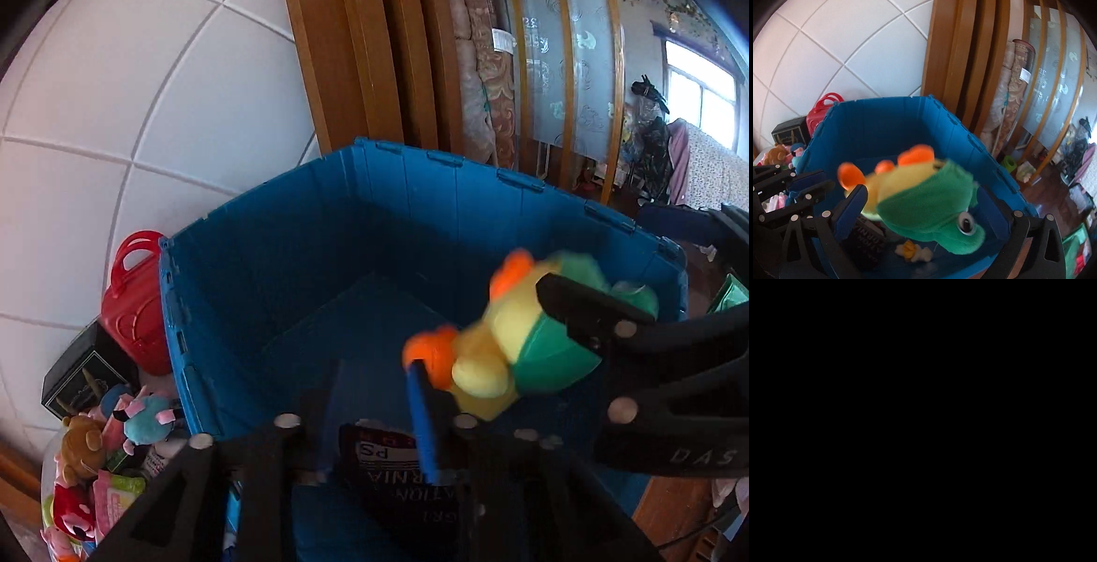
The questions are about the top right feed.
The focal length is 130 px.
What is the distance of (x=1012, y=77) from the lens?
2.343 ft

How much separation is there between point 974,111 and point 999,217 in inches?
32.16

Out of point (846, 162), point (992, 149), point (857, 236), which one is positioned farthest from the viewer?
point (992, 149)

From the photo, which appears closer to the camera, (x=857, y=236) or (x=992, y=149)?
(x=857, y=236)

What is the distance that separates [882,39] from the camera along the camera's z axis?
0.494m

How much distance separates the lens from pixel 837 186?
0.314 metres

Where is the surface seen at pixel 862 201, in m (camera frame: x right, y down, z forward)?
(-0.052, 0.047, 0.099)

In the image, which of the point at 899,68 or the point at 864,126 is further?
the point at 899,68

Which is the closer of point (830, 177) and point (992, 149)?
point (830, 177)

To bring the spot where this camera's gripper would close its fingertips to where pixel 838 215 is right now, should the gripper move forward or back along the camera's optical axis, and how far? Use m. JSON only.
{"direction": "back", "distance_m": 0.066}

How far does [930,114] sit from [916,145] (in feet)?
0.647

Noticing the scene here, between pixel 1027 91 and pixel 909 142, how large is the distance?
1061mm

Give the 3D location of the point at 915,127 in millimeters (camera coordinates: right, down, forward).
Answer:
(-32, -87, 601)

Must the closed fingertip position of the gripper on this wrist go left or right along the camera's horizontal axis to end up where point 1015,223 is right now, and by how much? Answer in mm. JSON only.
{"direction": "right", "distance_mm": 57}

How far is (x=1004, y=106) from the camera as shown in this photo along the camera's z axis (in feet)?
2.676

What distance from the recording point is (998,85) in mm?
727

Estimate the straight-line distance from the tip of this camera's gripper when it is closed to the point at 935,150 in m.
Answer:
0.357

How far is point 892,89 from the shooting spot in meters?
0.698

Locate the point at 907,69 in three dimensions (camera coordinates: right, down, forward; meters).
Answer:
(-0.083, -0.430, 0.648)

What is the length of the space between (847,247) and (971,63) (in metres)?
0.935

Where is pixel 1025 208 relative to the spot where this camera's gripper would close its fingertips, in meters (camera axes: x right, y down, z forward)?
(0.177, 0.071, 0.029)

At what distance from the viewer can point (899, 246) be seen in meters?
0.313

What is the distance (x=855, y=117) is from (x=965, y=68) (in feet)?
1.930

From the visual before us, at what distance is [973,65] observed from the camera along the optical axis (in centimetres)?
59.4

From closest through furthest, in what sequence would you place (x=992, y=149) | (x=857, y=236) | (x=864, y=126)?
1. (x=857, y=236)
2. (x=864, y=126)
3. (x=992, y=149)

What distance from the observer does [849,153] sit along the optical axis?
49.9 cm

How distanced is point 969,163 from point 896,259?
362 mm
